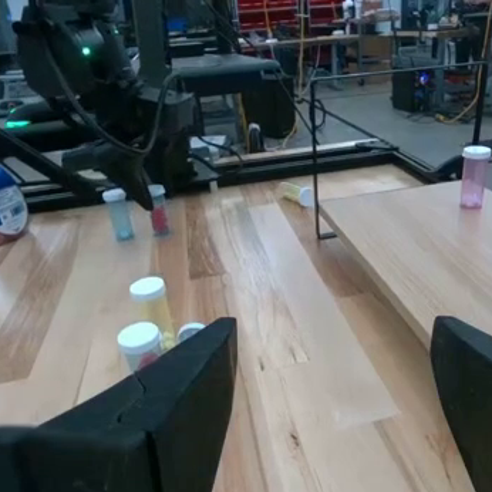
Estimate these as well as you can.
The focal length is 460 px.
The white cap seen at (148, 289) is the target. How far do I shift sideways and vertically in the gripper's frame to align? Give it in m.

Shift 0.122 meters to the left and 0.089 meters down.

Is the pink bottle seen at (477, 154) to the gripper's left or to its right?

Pretty sure it's right.

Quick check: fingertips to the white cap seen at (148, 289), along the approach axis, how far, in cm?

About 22.2 centimeters.

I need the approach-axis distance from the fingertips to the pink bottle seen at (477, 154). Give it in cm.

About 37.2 centimeters.

